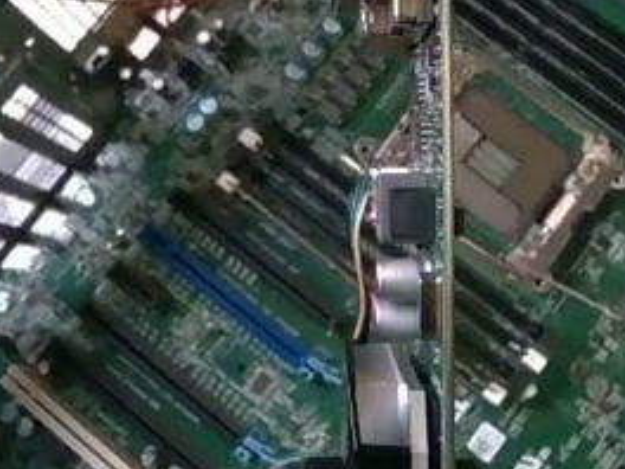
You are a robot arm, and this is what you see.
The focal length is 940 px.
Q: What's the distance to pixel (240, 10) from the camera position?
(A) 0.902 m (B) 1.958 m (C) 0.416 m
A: (C)
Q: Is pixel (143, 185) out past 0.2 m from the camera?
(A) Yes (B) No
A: (A)
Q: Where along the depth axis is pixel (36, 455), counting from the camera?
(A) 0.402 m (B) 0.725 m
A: (A)
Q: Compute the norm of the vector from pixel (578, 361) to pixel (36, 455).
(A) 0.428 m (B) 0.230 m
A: (B)
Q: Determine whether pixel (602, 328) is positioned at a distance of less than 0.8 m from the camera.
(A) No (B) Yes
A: (B)
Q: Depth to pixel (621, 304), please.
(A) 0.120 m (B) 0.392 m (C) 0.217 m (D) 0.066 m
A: (B)
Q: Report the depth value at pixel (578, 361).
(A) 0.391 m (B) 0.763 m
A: (A)
